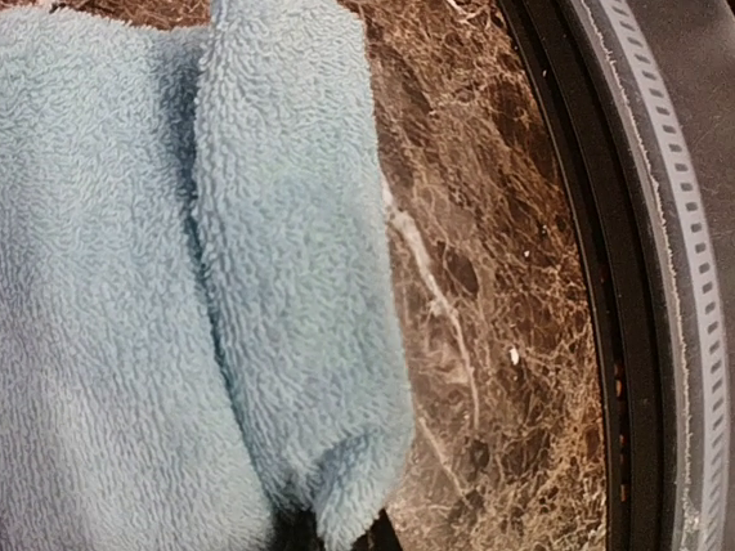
Prompt: How far is the light blue towel at <161, 265> from the fingertips, broken down into sideways, up-down and forward-back? No need to be exact. Answer in a sentence.
Response: The three-part move needed to put the fingertips on the light blue towel at <161, 265> is 4 centimeters left, 6 centimeters up and 1 centimeter forward.

